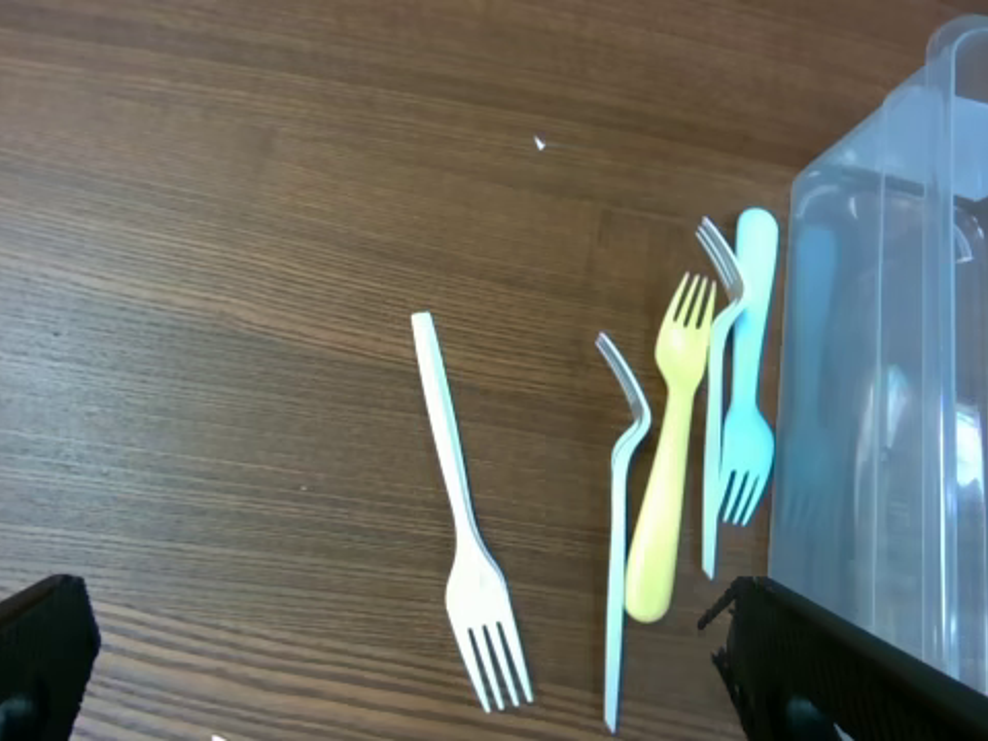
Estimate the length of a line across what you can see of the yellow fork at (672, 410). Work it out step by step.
Real size ≈ 16.6 cm
Endpoints: (641, 620), (693, 273)
Apparent size = √((693 − 641)² + (620 − 273)²) = 351 px
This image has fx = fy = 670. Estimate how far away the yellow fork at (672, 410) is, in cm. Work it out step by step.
Depth = focal length × real size ÷ apparent size = 670 × 16.6 ÷ 351 = 31.7 cm
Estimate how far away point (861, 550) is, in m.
0.27
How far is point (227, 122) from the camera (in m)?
0.32
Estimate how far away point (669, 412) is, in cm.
30.6
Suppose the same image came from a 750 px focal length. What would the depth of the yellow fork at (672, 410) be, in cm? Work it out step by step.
Depth = focal length × real size ÷ apparent size = 750 × 16.6 ÷ 351 = 35.5 cm
